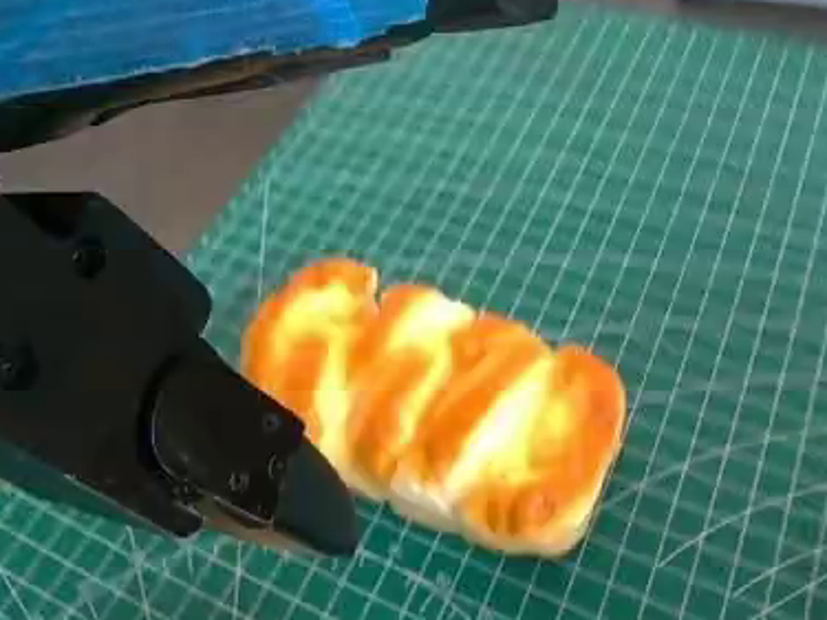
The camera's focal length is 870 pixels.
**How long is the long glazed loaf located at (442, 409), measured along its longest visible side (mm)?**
108 mm.

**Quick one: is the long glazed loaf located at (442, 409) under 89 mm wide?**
Yes.

